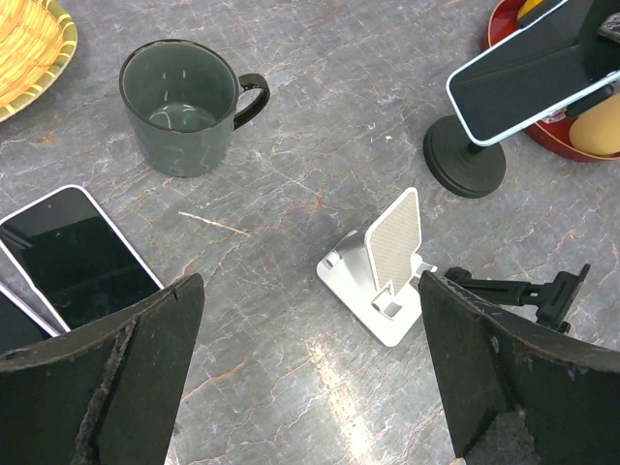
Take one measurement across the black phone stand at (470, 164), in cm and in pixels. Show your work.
Real size ~ 11.0 cm
Endpoints: (425, 135), (500, 183)
Size in the image = sqrt((500 - 425)**2 + (183 - 135)**2) = 89 px
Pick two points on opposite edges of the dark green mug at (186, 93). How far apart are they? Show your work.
Real size ~ 10.2 cm
Endpoints: (142, 149), (217, 55)
Size in the image = sqrt((217 - 142)**2 + (149 - 55)**2) = 120 px
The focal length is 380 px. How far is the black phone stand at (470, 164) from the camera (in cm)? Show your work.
Depth = focal length * real size / size in the image = 380 * 11.0 / 89 = 47.0 cm
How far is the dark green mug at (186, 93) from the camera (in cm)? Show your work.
Depth = focal length * real size / size in the image = 380 * 10.2 / 120 = 32.3 cm
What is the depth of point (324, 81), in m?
0.454
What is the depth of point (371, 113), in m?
0.459
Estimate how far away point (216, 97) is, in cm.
35.0
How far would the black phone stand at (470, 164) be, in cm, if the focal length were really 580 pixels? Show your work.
Depth = focal length * real size / size in the image = 580 * 11.0 / 89 = 71.7 cm
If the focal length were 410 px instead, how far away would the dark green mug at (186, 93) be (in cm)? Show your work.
Depth = focal length * real size / size in the image = 410 * 10.2 / 120 = 34.9 cm
